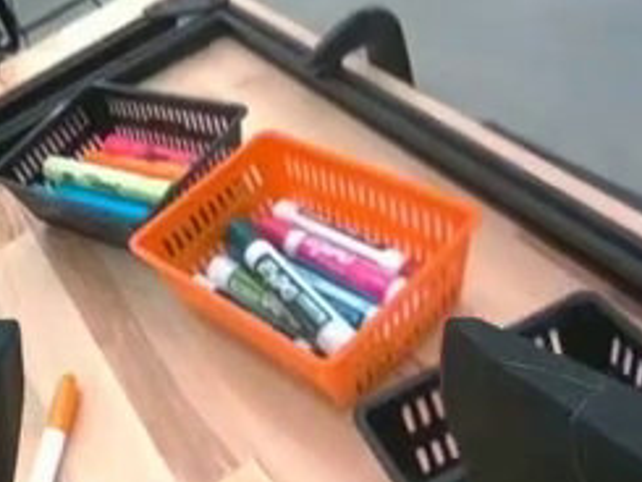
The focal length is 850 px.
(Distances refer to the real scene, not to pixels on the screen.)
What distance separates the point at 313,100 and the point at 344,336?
0.830ft

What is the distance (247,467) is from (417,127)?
24.3 centimetres

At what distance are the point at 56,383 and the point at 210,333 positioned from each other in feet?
0.306

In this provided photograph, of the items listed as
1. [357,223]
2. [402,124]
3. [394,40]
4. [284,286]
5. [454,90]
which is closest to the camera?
[284,286]

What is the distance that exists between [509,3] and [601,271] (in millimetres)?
2004

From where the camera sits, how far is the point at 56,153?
595 millimetres

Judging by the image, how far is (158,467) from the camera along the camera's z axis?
0.417 meters

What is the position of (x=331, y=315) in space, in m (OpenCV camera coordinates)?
(0.003, 0.035, 0.419)

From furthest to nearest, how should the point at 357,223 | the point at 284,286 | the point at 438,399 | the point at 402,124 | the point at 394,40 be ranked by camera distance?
1. the point at 394,40
2. the point at 402,124
3. the point at 357,223
4. the point at 284,286
5. the point at 438,399

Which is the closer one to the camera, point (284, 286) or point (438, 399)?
point (438, 399)

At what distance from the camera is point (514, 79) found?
207.7 centimetres

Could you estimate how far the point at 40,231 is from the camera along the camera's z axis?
1.904 feet

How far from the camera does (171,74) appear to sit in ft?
2.260

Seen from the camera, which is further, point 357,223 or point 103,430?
point 357,223

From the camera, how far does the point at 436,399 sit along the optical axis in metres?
0.368

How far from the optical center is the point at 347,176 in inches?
18.63

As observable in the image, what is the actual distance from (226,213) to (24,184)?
172 mm

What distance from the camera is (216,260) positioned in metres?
0.483

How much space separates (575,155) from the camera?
1847 millimetres

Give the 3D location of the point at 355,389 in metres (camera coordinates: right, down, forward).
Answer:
(0.014, 0.068, 0.408)

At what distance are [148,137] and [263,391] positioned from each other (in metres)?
0.237

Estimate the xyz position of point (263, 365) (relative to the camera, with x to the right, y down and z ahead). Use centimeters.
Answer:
(-3.2, 6.5, 45.0)
